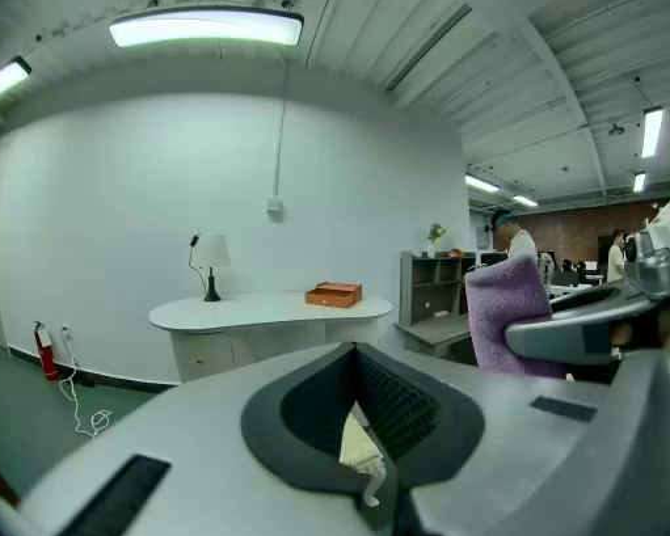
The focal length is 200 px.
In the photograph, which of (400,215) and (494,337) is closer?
(494,337)

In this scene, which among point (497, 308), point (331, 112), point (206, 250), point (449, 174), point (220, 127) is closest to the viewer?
point (497, 308)

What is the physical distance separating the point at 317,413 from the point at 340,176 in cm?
150.8

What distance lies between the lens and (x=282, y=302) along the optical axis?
1.101m

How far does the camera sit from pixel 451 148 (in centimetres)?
171.1

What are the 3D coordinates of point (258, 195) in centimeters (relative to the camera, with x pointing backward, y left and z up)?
(-123.6, 51.4, 47.2)

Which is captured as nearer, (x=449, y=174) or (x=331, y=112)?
(x=331, y=112)

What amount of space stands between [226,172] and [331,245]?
0.881 meters

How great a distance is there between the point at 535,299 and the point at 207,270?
1435 millimetres

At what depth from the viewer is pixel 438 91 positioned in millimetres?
1337

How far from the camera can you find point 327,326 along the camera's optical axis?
1.017 metres

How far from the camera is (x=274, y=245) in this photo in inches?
51.07

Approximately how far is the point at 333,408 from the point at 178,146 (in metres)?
1.681

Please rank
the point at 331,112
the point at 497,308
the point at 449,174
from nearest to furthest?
the point at 497,308 < the point at 331,112 < the point at 449,174

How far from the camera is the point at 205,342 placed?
2.431 feet

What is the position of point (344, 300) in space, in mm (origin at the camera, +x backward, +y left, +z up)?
(-972, -44, -162)

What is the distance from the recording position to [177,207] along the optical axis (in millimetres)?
1084

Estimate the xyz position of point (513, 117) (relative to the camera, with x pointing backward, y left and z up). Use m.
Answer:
(-1.344, -2.004, 1.684)

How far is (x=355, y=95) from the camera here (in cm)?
136.6

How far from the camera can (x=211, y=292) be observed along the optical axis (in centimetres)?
105.1

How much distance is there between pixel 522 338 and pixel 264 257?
1330 millimetres

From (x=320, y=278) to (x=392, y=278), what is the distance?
598 millimetres

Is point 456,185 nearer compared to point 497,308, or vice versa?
point 497,308
